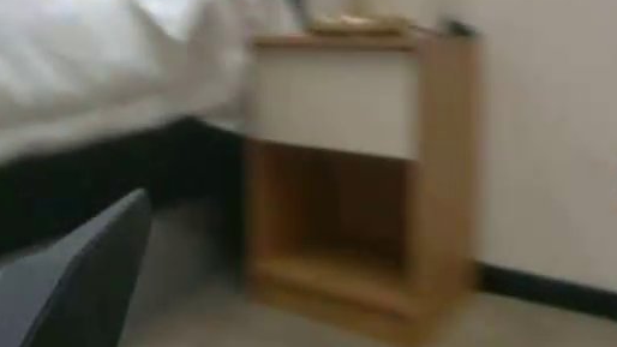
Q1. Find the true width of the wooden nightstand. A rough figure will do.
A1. 48 cm

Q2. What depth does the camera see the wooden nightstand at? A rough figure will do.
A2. 110 cm

